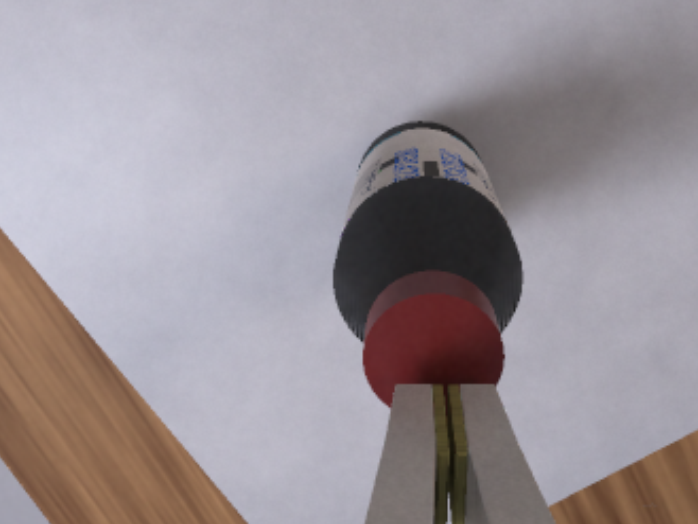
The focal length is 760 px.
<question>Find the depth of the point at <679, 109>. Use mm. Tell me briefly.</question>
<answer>Around 276 millimetres.</answer>
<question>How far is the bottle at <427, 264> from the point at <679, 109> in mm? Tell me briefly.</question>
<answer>My estimate is 159 millimetres.</answer>
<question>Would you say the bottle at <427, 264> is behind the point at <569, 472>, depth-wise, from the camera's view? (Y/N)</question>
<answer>N</answer>
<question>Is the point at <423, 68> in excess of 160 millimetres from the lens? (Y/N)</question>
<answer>Y</answer>
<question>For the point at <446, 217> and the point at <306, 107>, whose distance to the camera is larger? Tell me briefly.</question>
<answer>My answer is the point at <306, 107>.</answer>
